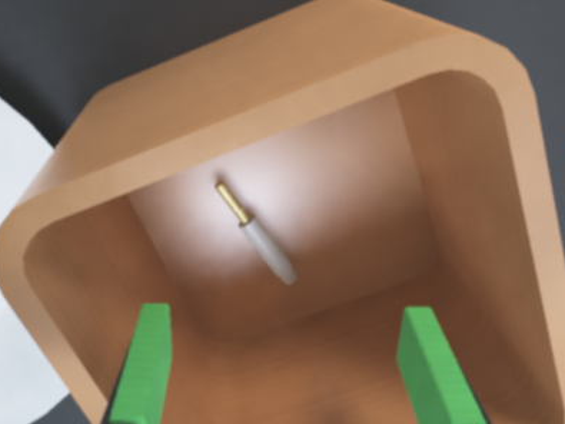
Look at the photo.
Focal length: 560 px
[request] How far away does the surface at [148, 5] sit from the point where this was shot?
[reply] about 171 millimeters
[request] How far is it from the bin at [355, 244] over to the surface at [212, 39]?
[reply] about 93 millimeters
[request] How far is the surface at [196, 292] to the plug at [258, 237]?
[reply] about 37 millimeters
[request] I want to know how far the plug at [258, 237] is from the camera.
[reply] about 202 millimeters
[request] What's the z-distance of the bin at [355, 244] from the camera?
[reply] about 216 millimeters
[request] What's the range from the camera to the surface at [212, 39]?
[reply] about 179 millimeters
